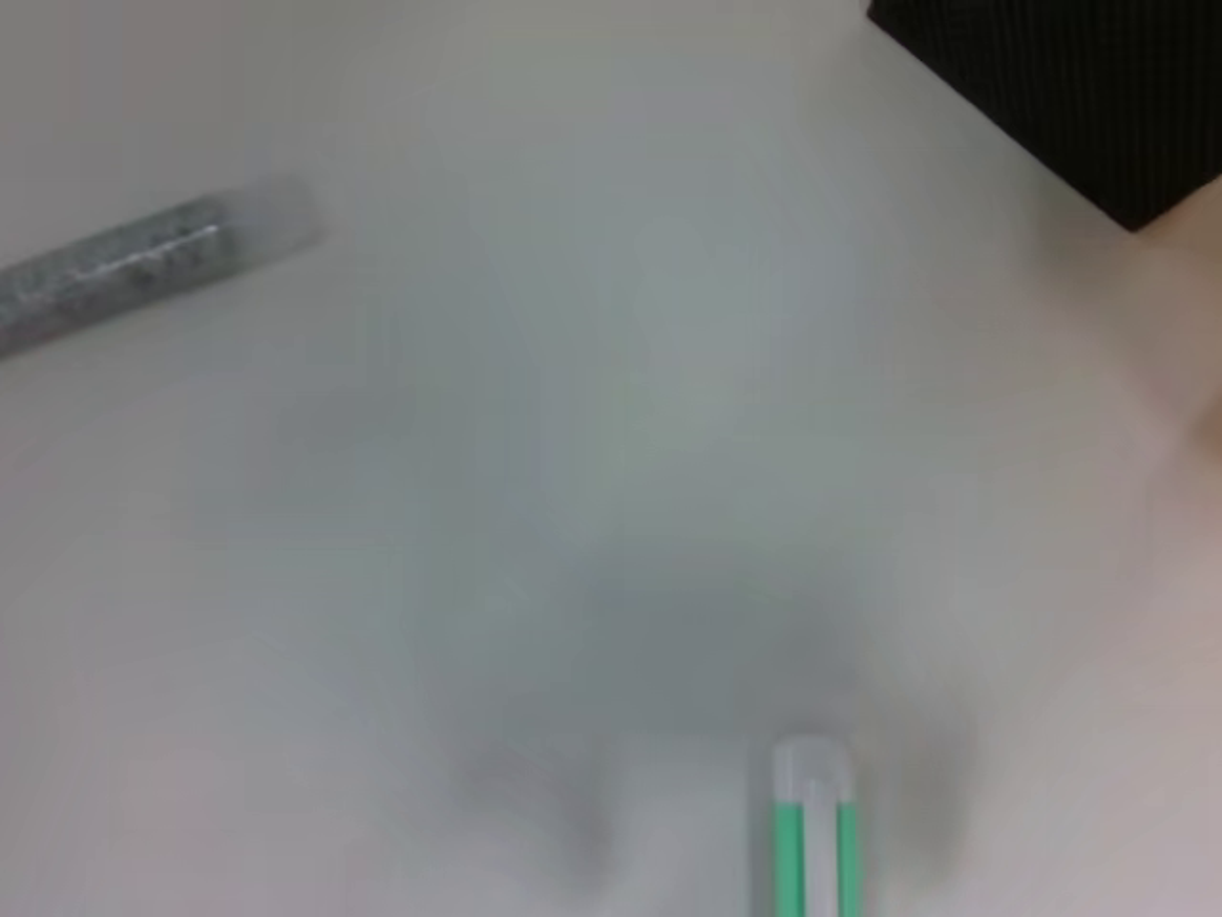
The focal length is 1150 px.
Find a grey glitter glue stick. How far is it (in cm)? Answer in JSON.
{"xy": [144, 268], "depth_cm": 22.7}
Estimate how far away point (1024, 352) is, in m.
0.230
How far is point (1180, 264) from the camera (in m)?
0.231
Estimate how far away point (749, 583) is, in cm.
22.4
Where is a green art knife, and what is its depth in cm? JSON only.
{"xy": [810, 839], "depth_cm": 21.4}
